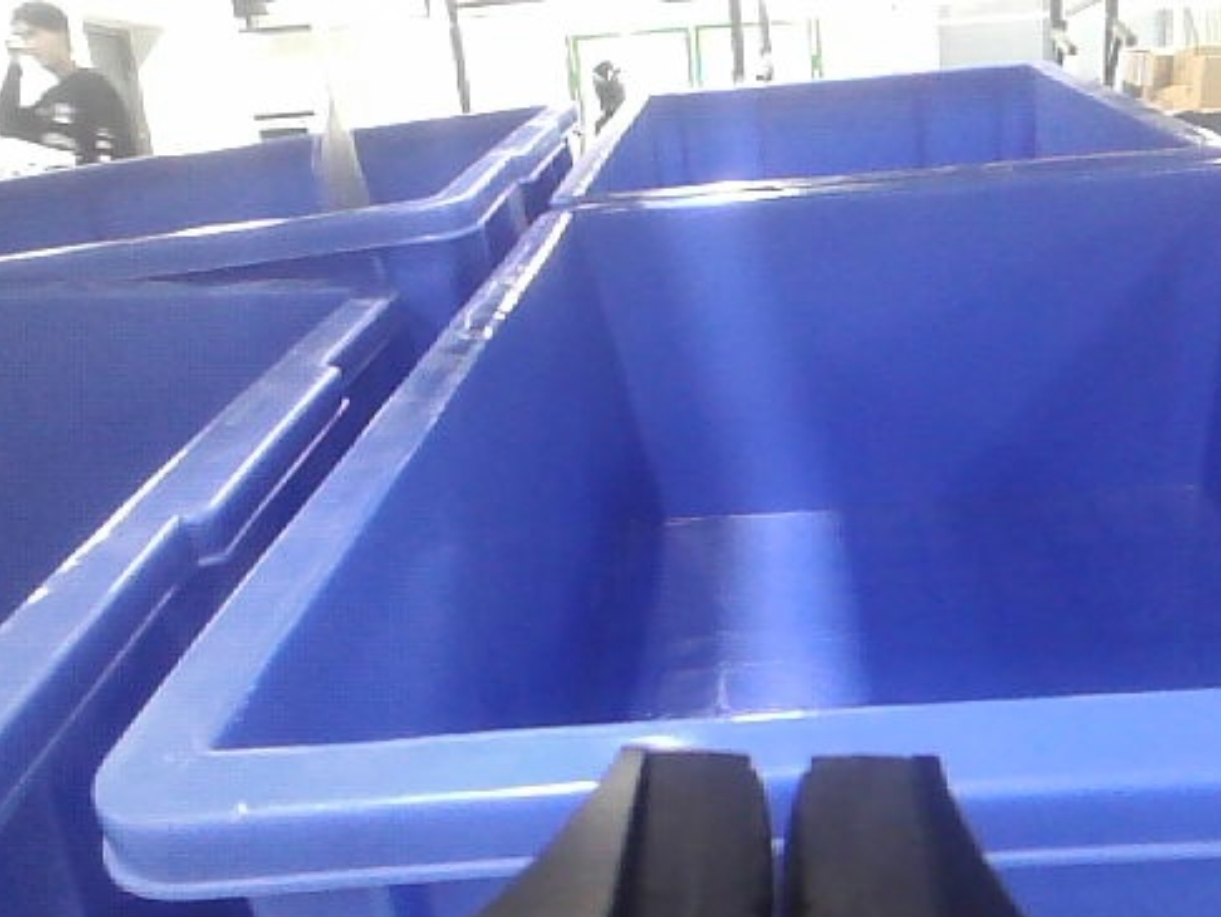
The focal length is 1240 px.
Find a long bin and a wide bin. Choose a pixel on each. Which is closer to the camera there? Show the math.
Long bin: at (1099, 501), depth ≈ 64.8 cm
Wide bin: at (674, 144), depth ≈ 102.1 cm
Compare the depths: 64.8 < 102.1
Closer to the camera: long bin
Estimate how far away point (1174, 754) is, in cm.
18.3
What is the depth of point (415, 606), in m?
0.310
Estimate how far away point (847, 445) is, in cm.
64.7
